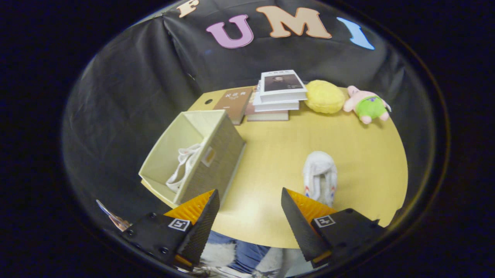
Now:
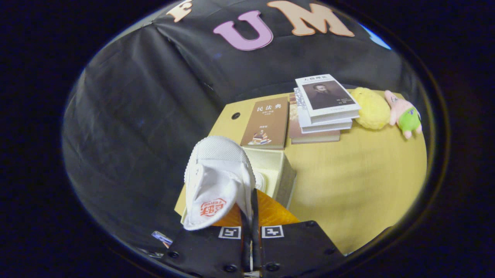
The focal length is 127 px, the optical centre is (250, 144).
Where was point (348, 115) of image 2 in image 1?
[295, 97]
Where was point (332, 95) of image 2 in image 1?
[285, 83]
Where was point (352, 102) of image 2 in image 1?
[301, 87]
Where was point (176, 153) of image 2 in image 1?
[152, 130]
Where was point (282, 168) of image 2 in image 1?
[218, 124]
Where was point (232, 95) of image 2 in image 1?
[210, 86]
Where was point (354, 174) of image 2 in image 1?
[300, 147]
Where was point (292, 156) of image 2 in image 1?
[245, 130]
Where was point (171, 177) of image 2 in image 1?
[144, 152]
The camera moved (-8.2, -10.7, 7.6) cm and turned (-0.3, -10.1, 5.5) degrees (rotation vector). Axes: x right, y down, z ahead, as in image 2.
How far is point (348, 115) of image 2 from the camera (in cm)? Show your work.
Same point in image 1: (295, 97)
Lens distortion: too large to triangulate
Estimated depth ≈ 28.5 cm
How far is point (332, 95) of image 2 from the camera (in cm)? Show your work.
Same point in image 1: (285, 83)
Lens distortion: too large to triangulate
Estimated depth ≈ 32.5 cm
